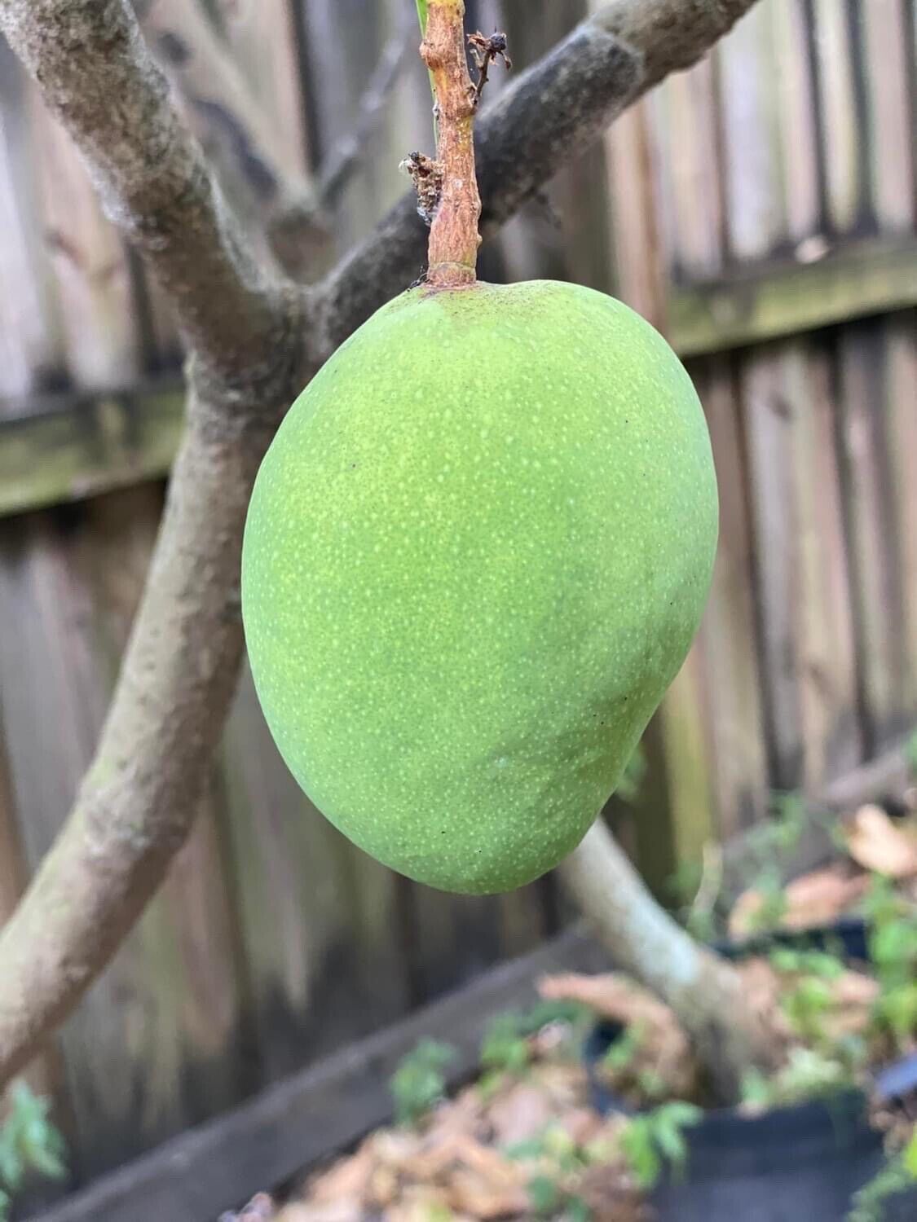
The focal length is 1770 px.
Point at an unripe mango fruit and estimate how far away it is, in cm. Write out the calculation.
Location: (477, 574)
Opposite edges: (413, 877), (540, 281)
Size in the image = √((540 − 413)² + (877 − 281)²) = 609 px
True size ≈ 11.3 cm
Distance = focal length × true size ÷ size in the image = 1770 × 11.3 ÷ 609 = 32.8 cm
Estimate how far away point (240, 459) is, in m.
0.391
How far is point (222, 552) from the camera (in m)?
0.397
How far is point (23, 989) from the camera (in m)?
0.411
